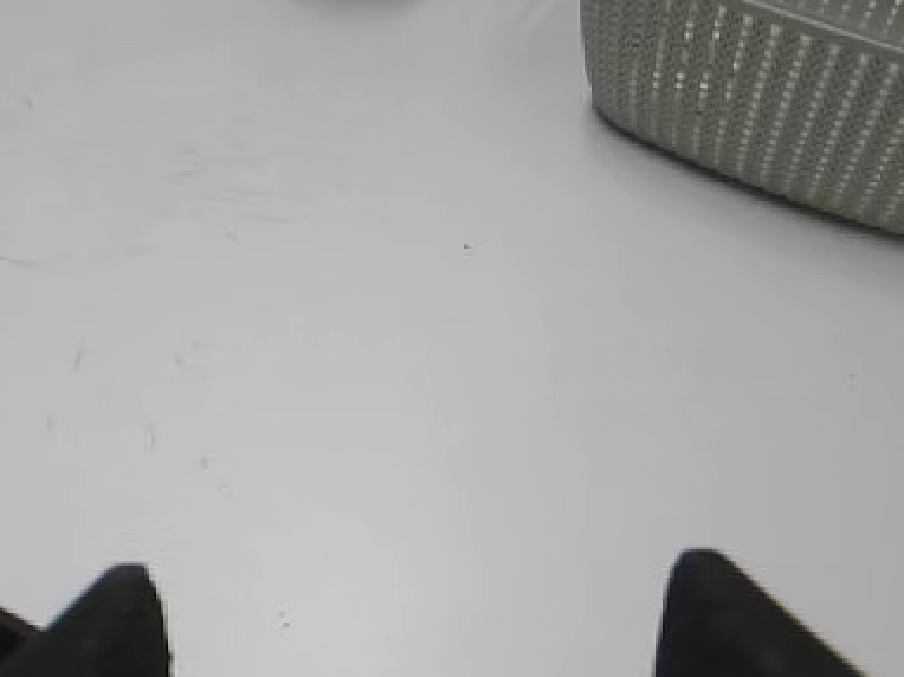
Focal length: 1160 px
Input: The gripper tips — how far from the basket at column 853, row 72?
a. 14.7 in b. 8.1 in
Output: a. 14.7 in
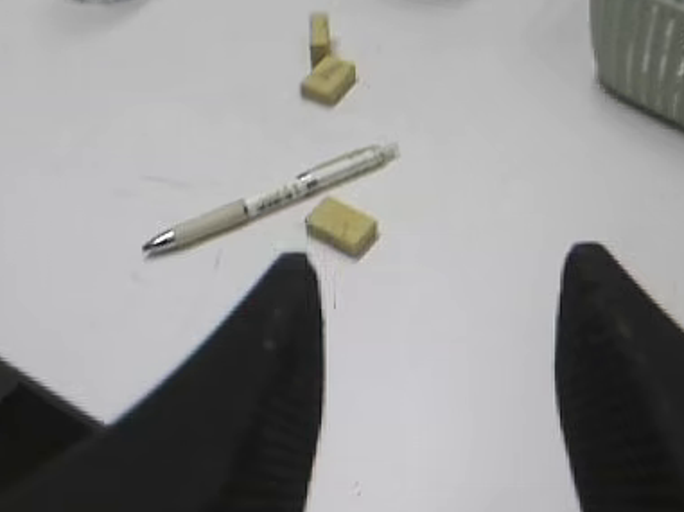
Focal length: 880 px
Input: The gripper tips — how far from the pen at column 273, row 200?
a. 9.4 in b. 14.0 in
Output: b. 14.0 in
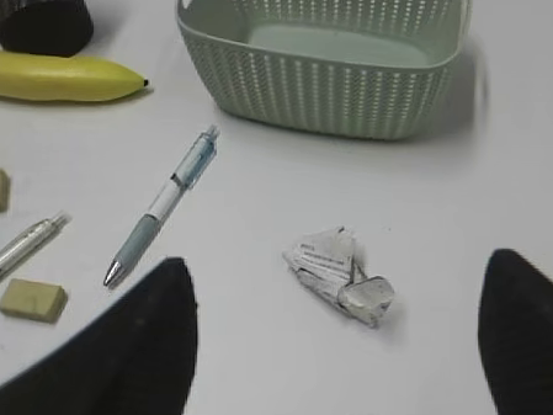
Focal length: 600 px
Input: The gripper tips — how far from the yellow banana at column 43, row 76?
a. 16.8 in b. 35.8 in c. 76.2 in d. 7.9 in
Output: a. 16.8 in
